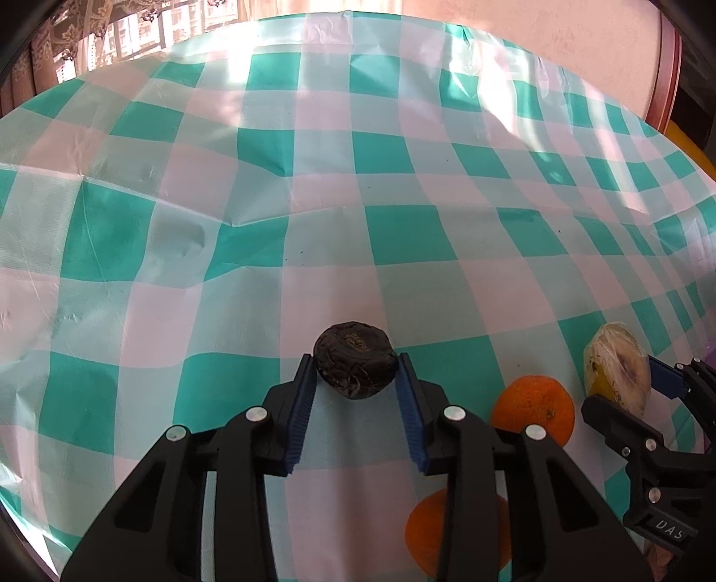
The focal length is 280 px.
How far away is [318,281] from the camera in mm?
161

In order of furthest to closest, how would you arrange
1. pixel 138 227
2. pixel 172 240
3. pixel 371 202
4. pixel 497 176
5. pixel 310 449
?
pixel 497 176 > pixel 371 202 > pixel 172 240 > pixel 138 227 > pixel 310 449

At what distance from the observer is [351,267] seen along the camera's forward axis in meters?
0.169

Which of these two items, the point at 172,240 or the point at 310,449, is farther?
the point at 172,240

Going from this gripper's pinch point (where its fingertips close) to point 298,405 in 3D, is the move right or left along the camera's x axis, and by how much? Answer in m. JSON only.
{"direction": "left", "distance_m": 0.019}

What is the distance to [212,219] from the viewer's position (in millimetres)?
178

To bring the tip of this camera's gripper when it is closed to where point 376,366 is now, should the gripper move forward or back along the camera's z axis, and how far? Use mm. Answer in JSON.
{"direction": "back", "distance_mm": 25}

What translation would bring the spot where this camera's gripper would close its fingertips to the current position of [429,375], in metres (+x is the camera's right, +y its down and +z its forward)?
(0.036, 0.005, -0.001)

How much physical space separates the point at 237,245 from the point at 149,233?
64 millimetres

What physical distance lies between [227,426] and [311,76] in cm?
31.9

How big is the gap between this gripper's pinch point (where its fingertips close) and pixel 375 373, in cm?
2.7

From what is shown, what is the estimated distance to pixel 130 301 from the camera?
13.3 centimetres

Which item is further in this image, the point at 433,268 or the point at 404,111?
the point at 404,111

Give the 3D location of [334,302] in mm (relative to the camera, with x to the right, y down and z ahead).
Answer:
(-12, 5, 153)

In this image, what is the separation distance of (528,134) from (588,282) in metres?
0.231

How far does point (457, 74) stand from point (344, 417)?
0.375m

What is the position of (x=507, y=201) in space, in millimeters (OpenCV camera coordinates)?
(140, -87, 219)

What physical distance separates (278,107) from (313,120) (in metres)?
0.041

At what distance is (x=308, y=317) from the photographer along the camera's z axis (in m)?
0.147

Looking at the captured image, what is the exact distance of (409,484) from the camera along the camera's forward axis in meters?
0.098

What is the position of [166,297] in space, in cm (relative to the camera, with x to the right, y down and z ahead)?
(-12.5, 0.2, 15.0)

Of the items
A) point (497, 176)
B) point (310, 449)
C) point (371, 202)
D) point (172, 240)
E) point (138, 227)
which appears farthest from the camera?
point (497, 176)

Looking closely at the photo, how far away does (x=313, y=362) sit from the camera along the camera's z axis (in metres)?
0.113

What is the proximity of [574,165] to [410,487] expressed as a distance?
41.0cm

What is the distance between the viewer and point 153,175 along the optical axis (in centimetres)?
13.2

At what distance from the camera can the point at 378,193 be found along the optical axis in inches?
8.54

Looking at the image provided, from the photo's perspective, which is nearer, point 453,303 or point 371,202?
point 453,303
